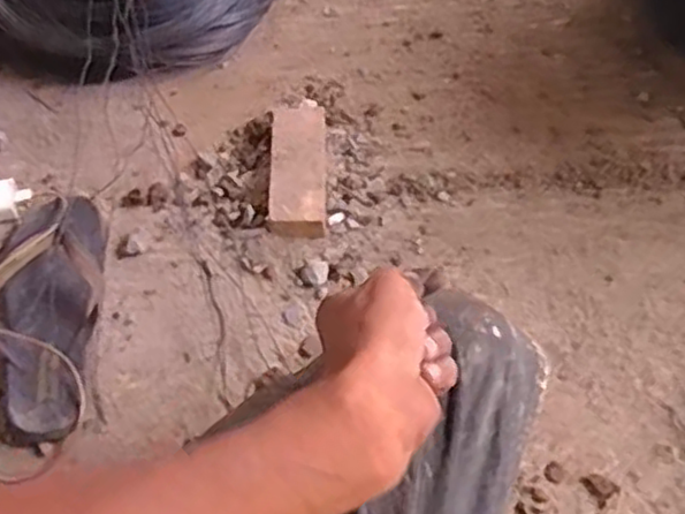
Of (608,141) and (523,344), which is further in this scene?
(608,141)

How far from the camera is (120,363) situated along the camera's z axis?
2.306 ft

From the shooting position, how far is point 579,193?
31.36 inches

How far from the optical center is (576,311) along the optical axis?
73.7 cm

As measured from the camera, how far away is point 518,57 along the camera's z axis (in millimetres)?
870

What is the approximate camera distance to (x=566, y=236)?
77.2cm

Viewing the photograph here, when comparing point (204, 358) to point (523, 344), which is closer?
point (523, 344)

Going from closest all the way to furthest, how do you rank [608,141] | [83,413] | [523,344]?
[523,344]
[83,413]
[608,141]

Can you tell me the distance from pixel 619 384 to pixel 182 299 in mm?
394

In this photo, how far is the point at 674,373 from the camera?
2.321ft

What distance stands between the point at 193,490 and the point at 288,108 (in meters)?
0.53

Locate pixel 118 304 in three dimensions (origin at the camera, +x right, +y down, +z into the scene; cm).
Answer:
(-21.0, 4.3, 73.0)

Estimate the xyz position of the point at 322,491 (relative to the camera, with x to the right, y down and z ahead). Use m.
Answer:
(-0.009, 0.100, 0.354)

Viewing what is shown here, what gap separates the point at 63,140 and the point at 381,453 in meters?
0.57

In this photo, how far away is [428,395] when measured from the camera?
383mm

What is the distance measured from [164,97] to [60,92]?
0.11 meters

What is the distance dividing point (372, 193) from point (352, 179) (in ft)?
0.08

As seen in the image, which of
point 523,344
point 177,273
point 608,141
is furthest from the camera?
point 608,141

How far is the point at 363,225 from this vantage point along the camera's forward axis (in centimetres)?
77.1

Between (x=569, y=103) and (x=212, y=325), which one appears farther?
(x=569, y=103)

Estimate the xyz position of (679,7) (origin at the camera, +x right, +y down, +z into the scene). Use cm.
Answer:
(37.1, -27.6, 85.8)

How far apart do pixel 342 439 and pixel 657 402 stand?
440mm

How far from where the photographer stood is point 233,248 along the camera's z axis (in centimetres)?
74.9
